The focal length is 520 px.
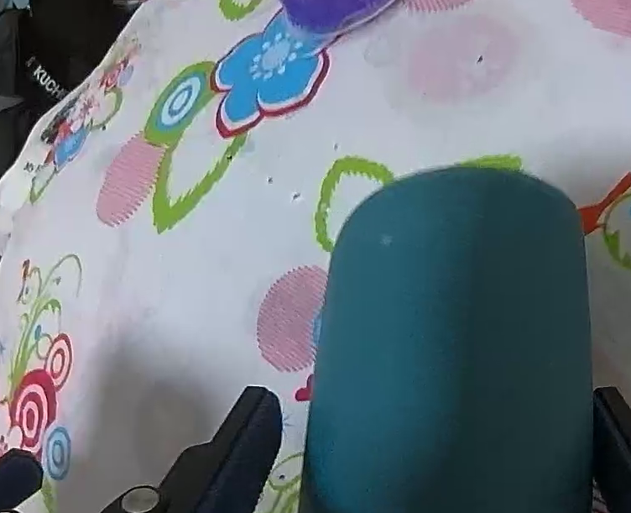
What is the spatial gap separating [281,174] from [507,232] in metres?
0.130

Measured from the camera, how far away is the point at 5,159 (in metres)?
0.825

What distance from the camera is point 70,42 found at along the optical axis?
0.807 meters

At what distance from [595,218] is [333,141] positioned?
0.348 feet

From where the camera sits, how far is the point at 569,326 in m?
0.092

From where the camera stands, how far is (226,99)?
25.6 cm

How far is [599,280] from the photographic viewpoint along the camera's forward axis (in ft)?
0.421

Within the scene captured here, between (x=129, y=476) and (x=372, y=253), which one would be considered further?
(x=129, y=476)

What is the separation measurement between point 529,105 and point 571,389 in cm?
11.1

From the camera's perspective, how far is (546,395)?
8.4 cm

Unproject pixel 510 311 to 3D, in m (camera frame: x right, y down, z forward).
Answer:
(0.035, 0.010, 0.089)

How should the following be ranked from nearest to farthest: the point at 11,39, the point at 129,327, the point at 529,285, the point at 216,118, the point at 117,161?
the point at 529,285 < the point at 129,327 < the point at 216,118 < the point at 117,161 < the point at 11,39

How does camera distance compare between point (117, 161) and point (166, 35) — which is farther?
point (166, 35)

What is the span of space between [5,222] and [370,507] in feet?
2.074

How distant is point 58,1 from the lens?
2.483 ft

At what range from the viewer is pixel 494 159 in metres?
0.161

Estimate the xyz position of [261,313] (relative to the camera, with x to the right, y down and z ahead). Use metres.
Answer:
(-0.020, 0.021, 0.188)

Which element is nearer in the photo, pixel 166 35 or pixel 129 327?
pixel 129 327

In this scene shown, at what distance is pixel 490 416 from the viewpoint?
8.2 cm

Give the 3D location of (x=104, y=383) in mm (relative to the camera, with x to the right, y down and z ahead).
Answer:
(-102, 57, 225)

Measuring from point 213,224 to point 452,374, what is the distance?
0.155 meters

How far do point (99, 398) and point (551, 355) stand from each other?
206 mm

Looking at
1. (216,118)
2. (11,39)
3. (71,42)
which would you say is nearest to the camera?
(216,118)
